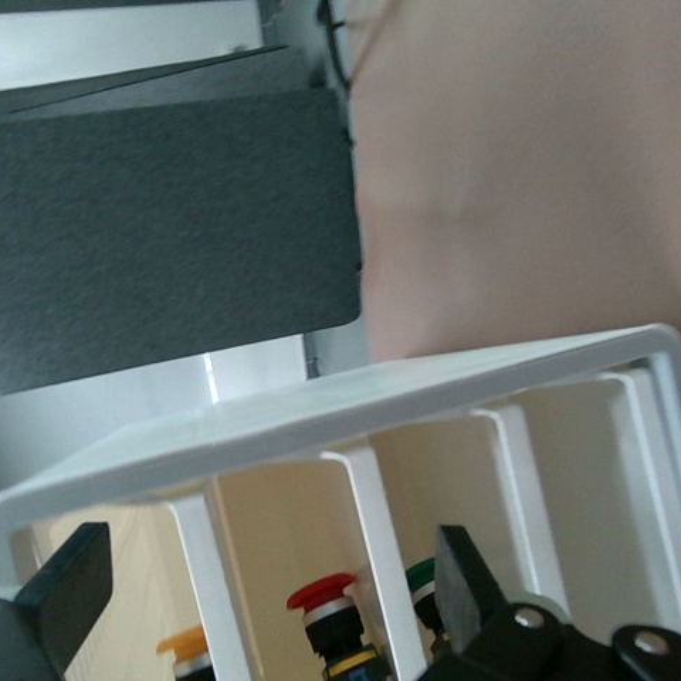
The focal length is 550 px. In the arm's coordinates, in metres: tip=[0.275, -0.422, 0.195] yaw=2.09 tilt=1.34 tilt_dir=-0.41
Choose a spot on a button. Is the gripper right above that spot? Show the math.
Button: pixel (185, 647)
Spot straight below the gripper: right of the picture
Offset right in the picture: about -0.031 m
Offset up in the picture: about -0.119 m
Picture right, in the arm's axes = (cos(yaw), sin(yaw)) = (cos(2.09), sin(2.09)) = (-0.496, 0.868)
Picture up, in the arm's axes = (-sin(yaw), cos(yaw)) = (-0.868, -0.496)
Move = offset right * picture right + offset up * picture up = -0.031 * (-0.496, 0.868) + (-0.119) * (-0.868, -0.496) = (0.119, 0.032) m
Goal = tip + move = (0.275, -0.422) + (0.119, 0.032) = (0.394, -0.390) m
Distance to move = sqrt(0.119^2 + 0.032^2) = 0.123 m
Lined up (within 0.02 m)? 0.123 >= 0.02, so no
